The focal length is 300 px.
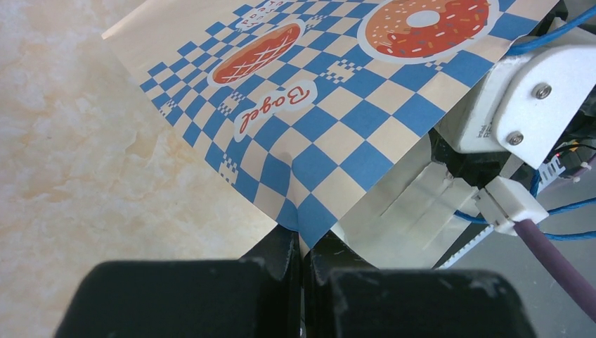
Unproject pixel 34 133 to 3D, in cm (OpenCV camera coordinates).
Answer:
(-31.1, -4.1, 34.7)

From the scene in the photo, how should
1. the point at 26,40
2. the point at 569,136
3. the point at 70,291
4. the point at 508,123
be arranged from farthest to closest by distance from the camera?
the point at 569,136
the point at 70,291
the point at 26,40
the point at 508,123

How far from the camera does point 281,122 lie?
11.7 centimetres

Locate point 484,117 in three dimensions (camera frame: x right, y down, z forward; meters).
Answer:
(0.069, -0.019, 0.115)

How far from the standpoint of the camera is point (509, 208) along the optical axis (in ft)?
0.381

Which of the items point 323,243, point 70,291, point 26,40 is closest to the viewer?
point 323,243

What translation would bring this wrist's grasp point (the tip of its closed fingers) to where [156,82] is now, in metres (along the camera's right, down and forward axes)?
(-0.090, -0.073, 0.036)

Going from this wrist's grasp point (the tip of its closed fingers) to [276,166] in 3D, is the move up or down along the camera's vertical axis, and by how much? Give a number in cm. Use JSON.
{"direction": "up", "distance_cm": 2.0}

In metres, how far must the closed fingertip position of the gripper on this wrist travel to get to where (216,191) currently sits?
0.271

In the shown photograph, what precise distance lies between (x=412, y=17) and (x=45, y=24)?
413 mm

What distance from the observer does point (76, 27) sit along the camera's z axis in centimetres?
34.7

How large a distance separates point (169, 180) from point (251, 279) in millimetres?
386

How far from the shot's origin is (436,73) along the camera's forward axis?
0.103 m

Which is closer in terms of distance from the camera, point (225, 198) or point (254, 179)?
point (254, 179)

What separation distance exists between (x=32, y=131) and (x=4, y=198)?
8.3 centimetres

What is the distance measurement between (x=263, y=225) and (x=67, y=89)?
0.285 meters

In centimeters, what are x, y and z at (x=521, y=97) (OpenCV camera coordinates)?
(7.8, -2.6, 10.8)

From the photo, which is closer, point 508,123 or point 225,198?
point 508,123

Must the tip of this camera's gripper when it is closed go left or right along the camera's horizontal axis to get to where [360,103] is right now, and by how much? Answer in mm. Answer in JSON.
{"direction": "right", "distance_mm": 20}

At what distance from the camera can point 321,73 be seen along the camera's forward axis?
0.123 metres

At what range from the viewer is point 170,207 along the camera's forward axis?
1.265 feet

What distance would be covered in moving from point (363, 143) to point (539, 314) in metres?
0.624

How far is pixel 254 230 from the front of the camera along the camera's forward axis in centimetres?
41.1

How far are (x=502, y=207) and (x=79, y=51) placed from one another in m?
0.437

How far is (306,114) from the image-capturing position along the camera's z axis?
0.113m

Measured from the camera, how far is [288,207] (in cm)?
10.4
